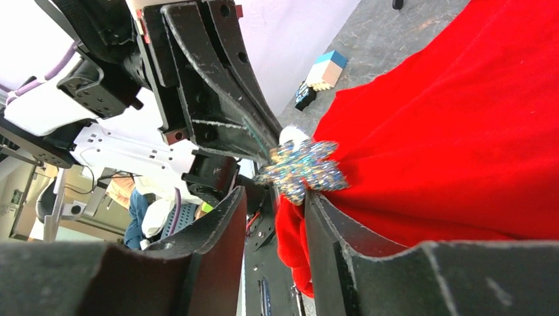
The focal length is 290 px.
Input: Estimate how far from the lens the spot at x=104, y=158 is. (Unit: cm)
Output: About 45.9 cm
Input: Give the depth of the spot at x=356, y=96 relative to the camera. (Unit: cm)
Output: About 41.6 cm
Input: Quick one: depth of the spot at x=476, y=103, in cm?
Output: About 21.9 cm
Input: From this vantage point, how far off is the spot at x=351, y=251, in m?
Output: About 0.065 m
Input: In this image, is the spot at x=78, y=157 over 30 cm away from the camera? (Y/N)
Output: Y
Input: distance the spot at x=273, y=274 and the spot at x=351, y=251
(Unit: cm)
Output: About 36.9 cm
